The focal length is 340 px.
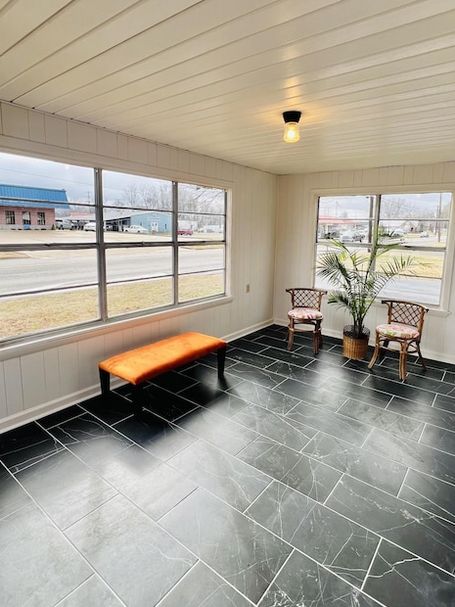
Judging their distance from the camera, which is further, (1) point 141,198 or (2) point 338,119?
(1) point 141,198

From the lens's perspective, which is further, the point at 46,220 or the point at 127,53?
the point at 46,220

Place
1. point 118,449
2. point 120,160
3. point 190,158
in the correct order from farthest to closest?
point 190,158
point 120,160
point 118,449

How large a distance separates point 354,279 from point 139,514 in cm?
338

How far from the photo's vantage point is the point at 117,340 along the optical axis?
334cm

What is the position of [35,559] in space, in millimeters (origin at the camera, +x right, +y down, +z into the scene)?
(-876, 1170, 1751)

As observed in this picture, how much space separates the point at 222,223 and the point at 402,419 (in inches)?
114

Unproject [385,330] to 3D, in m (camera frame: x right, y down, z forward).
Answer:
(1.78, 0.28, 3.69)

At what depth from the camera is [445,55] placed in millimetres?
1356

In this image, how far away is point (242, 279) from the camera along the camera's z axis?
467 centimetres

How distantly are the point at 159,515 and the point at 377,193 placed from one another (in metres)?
4.03

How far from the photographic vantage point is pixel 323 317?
476 cm

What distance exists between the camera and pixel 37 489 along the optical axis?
2.16 meters

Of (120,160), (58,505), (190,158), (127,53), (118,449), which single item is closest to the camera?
(127,53)

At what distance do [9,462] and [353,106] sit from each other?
321 cm

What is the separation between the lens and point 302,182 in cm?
471

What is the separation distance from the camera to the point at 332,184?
4429 millimetres

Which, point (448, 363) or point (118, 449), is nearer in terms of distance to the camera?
point (118, 449)

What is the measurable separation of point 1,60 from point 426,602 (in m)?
3.19

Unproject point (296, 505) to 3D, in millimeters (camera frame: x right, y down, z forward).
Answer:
(405, 1126, 1989)

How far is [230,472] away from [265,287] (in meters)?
3.27

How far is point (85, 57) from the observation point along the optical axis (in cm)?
160

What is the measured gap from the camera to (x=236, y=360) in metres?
4.04
